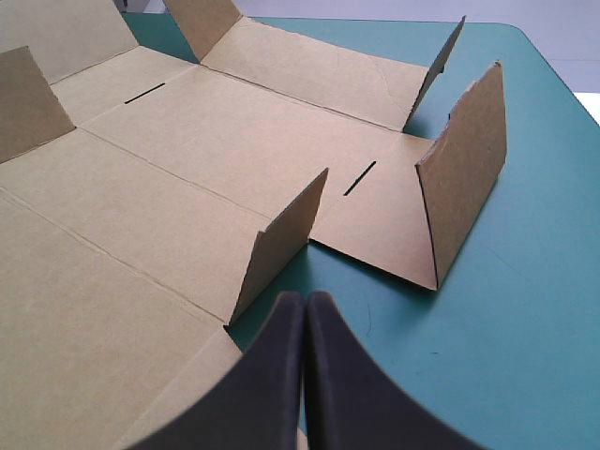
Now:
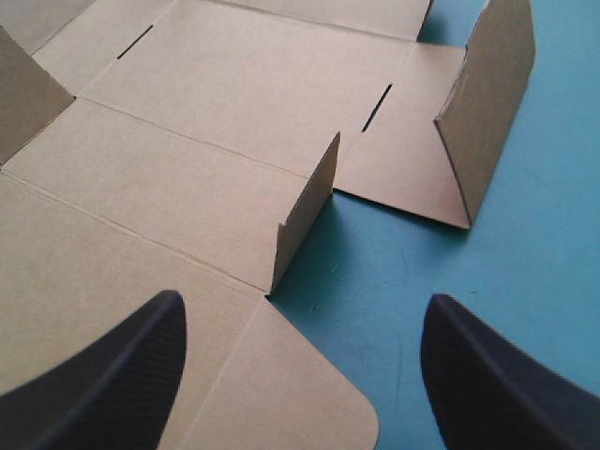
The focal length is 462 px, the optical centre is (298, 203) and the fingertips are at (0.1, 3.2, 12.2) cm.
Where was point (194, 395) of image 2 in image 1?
[124, 417]
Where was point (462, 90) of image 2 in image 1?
[442, 150]
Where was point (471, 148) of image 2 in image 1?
[445, 207]
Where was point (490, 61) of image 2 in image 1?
[468, 139]
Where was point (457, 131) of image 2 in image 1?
[434, 184]
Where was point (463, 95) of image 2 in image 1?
[442, 154]
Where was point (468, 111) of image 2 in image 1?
[445, 171]
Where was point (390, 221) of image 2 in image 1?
[360, 278]
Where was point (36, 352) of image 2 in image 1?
out of view
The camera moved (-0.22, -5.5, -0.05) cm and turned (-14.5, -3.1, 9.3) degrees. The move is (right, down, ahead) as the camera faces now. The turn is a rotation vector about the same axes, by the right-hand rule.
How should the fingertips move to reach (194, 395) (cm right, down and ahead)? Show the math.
In image 1: (124, 417)
Lens distortion: small
Without the rotation = (124, 417) rotated by (14.5, 3.1, -9.3) degrees = (189, 306)
Shift in y = 306 − 395 = -89 px
Pixels from centre = 306 − 203 = 103 px
Depth = (focal length × move down − pixels from centre × move ahead) / shift = (462 × (-5.5) − 103 × (-0.05)) / (-89) = (-2541 − (-5.15)) / (-89) = -2535.85 / (-89) = 28.5 cm
Right of the camera = (x − centre x) × depth / focal length = (194 − 298) × 28.5 / 462 = -6.4 cm
Down from the camera = (y − centre y) × depth / focal length = (395 − 203) × 28.5 / 462 = 11.8 cm
From the fingertips = (right, down, depth) − fingertips = (-6.4, 11.8, 28.5) − (0.1, 3.2, 12.2) = (-6.5, 8.6, 16.3) cm
Between the fingers? no
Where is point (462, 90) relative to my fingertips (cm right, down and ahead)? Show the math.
In image 1: (442, 150)
Lens distortion: small
Without the rotation = (442, 150) rotated by (14.5, 3.1, -9.3) degrees = (460, -4)
Shift in y = -4 − 90 = -94 px
Pixels from centre = -4 − 203 = -207 px
Depth = (focal length × move down − pixels from centre × move ahead) / shift = (462 × (-5.5) − (-207) × (-0.05)) / (-94) = (-2541 − 10.35) / (-94) = -2551.35 / (-94) = 27.1 cm
Right of the camera = (x − centre x) × depth / focal length = (462 − 298) × 27.1 / 462 = 9.6 cm
Down from the camera = (y − centre y) × depth / focal length = (90 − 203) × 27.1 / 462 = -6.6 cm
From the fingertips = (right, down, depth) − fingertips = (9.6, -6.6, 27.1) − (0.1, 3.2, 12.2) = (9.5, -9.8, 14.9) cm
Between the fingers? no
